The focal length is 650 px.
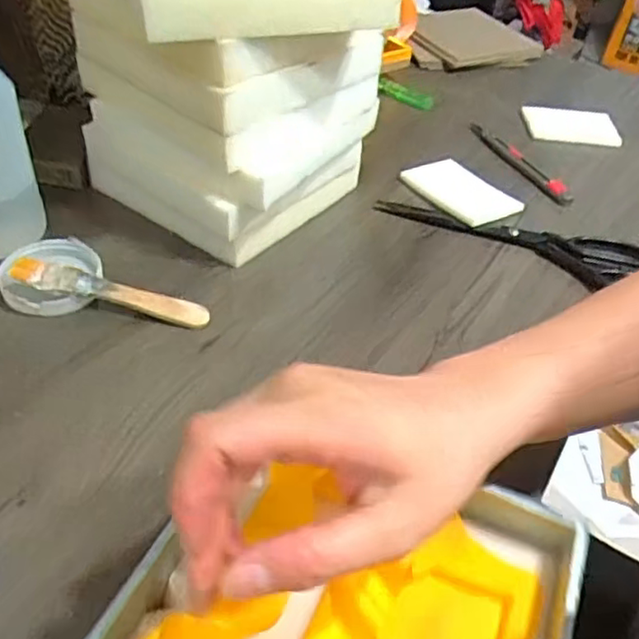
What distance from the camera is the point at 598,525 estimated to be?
1212 mm

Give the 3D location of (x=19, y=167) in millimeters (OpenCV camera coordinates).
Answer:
(-220, -111, 482)

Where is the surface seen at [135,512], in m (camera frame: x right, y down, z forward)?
(-0.103, 0.108, 0.364)

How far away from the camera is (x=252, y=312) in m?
0.49

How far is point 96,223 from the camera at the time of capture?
1.809 feet

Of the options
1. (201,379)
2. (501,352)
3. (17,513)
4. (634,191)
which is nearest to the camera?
(501,352)

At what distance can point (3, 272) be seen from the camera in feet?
1.54

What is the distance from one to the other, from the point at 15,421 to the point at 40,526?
0.08 m

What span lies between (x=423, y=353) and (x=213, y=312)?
0.521 ft

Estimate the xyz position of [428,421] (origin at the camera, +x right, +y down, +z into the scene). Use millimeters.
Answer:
(41, 38, 243)

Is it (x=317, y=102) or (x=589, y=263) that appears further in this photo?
(x=589, y=263)

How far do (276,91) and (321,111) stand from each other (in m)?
0.06

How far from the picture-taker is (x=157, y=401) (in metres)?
0.43

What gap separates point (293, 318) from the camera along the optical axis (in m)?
0.49

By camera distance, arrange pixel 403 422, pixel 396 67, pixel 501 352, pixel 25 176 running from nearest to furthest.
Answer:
pixel 403 422
pixel 501 352
pixel 25 176
pixel 396 67

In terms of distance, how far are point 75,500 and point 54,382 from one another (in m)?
0.09

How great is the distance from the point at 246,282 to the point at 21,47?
33.8cm

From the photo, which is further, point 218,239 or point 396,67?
point 396,67

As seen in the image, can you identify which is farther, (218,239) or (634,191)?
(634,191)

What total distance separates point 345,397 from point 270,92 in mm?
293

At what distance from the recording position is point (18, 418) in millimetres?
403

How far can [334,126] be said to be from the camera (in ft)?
1.73

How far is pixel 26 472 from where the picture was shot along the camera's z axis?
377 mm
